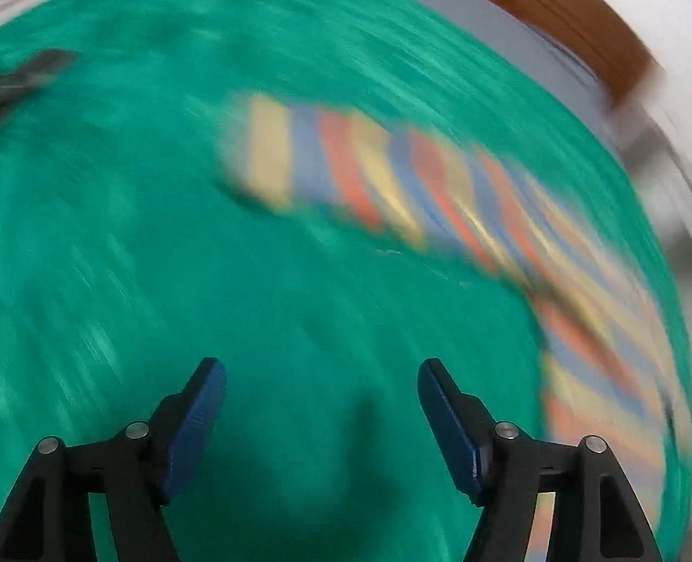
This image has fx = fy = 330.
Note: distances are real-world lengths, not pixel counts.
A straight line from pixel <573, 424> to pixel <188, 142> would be 12 inches long.
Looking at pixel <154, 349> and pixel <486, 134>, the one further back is pixel <486, 134>.
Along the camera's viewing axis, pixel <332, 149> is 8 inches out.
